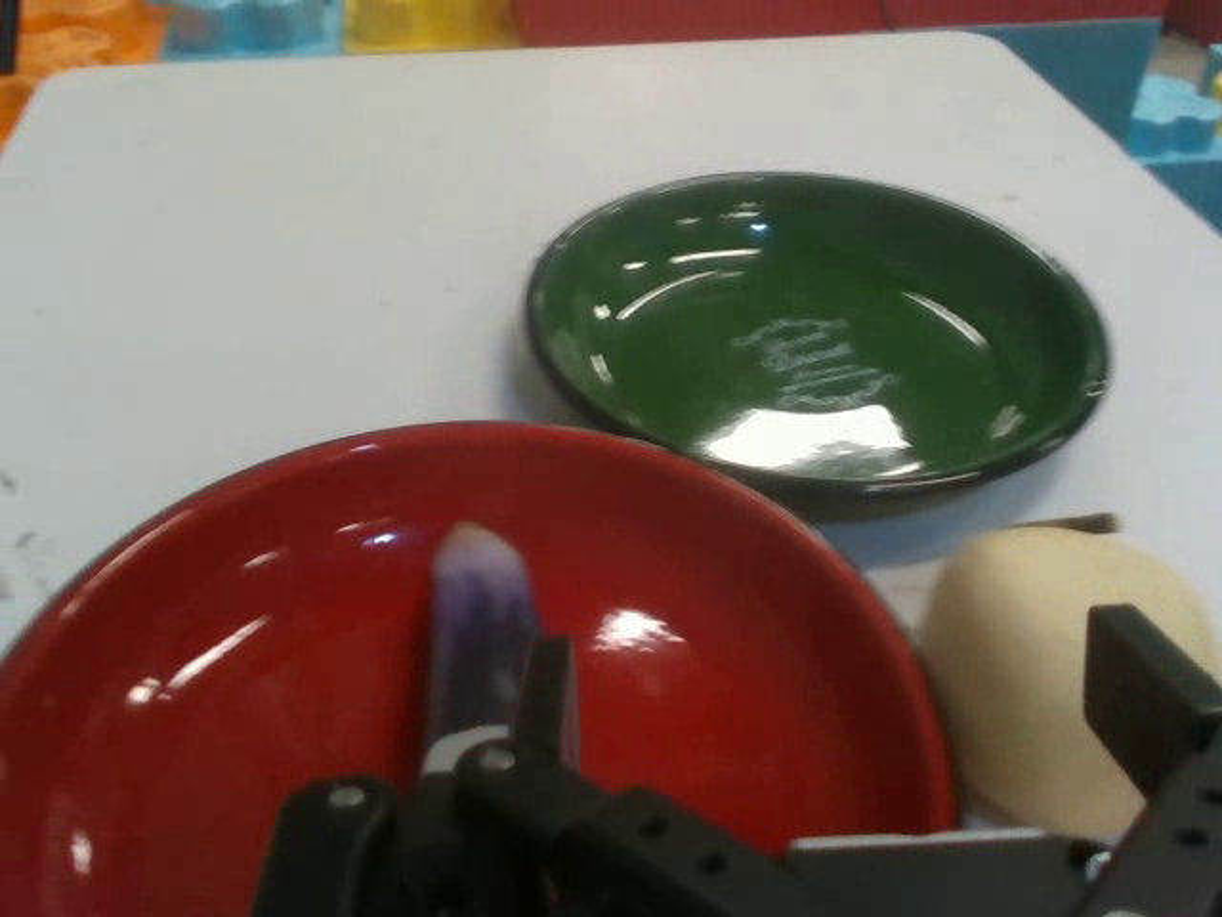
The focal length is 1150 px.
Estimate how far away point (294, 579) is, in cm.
35.4
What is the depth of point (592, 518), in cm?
37.5
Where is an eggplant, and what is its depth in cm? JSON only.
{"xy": [472, 610], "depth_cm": 32.1}
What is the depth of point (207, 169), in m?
0.593
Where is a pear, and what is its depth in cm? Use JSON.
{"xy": [1041, 650], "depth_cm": 28.0}
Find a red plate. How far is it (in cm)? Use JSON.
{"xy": [231, 631], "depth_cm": 34.1}
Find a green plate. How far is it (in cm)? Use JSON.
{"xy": [631, 251], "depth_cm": 50.3}
